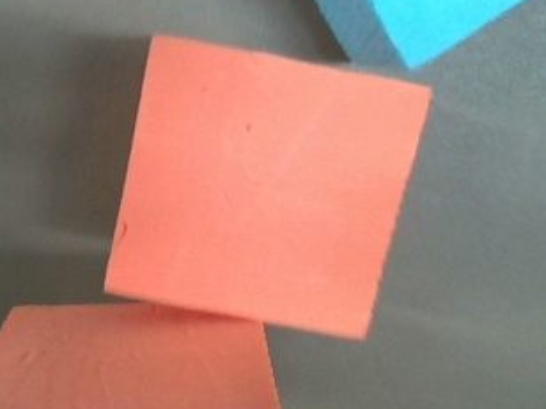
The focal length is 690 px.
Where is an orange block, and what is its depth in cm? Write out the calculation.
Location: (270, 169)
Edge pixels: (130, 162), (396, 213)
Size in the image = √((396 − 130)² + (213 − 162)²) = 271 px
Physical size ≈ 5.9 cm
Depth = focal length × physical size ÷ size in the image = 690 × 5.9 ÷ 271 = 15.0 cm
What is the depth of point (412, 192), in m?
0.21
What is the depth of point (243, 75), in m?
0.15
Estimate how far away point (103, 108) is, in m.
0.21
